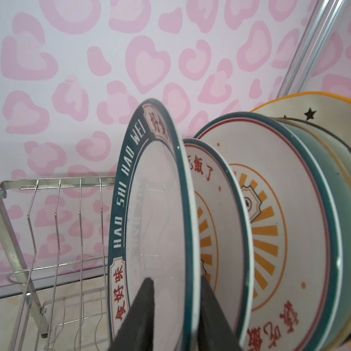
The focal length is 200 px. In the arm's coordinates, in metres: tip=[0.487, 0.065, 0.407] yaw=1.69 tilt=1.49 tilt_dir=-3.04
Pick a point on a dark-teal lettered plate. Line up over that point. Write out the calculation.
Dark-teal lettered plate: at (125, 213)
Spot straight below the gripper: (171, 289)
Gap right in the image: about -0.040 m
Gap up in the image: about 0.110 m
Image right, in the arm's axes = (cos(yaw), sin(yaw)) = (cos(1.69), sin(1.69)) = (-0.119, 0.993)
Image up, in the arm's axes = (-sin(yaw), cos(yaw)) = (-0.993, -0.119)
Move = gap right * image right + gap up * image up = -0.040 * (-0.119, 0.993) + 0.110 * (-0.993, -0.119) = (-0.104, -0.053) m
Goal = tip + move = (0.487, 0.065) + (-0.104, -0.053) = (0.383, 0.012) m
Length of the move = sqrt((-0.104)^2 + (-0.053)^2) = 0.117 m
Lined up to begin with (within 0.02 m)? 0.117 >= 0.02, so no
